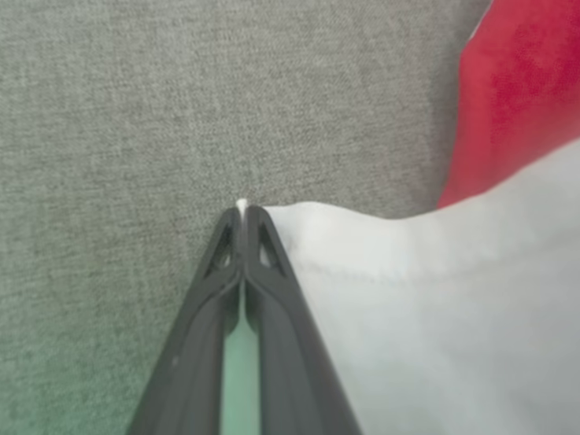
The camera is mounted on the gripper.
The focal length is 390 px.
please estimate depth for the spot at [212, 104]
4.0 inches
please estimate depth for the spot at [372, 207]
4.3 inches
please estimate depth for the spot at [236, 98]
4.1 inches
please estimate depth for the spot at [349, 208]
4.2 inches
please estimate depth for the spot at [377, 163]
4.4 inches
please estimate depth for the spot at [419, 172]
4.5 inches
